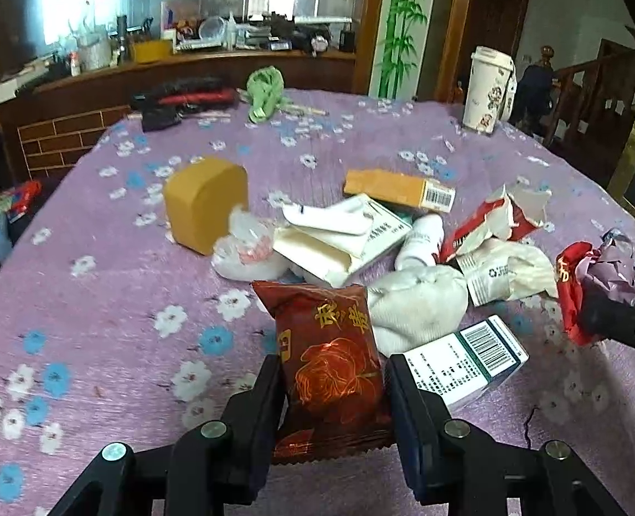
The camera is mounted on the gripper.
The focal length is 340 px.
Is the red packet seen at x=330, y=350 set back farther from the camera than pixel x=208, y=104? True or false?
False.
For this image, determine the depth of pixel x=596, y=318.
I'd say 121 millimetres.
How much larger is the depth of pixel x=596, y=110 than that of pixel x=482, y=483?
Roughly 2069 millimetres.
